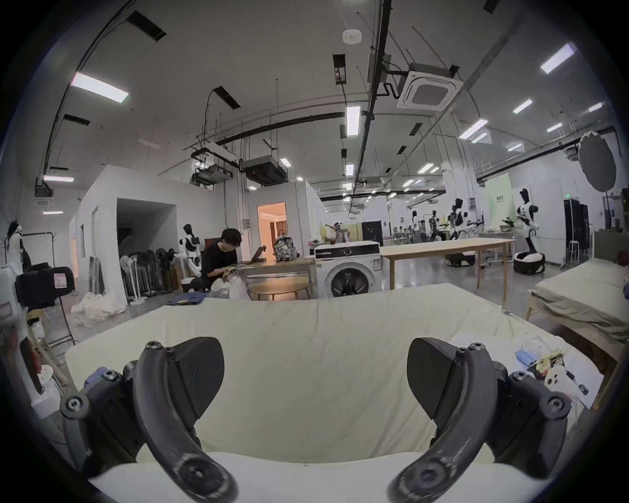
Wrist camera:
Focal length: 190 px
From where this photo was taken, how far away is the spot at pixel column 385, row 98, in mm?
4543 mm
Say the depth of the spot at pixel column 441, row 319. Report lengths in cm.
62.6 cm
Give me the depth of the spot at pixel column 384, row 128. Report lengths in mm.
6519 mm
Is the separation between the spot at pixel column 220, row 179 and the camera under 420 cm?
no
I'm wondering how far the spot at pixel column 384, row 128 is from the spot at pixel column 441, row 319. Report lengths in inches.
334.0 in
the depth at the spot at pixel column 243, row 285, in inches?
75.8 in
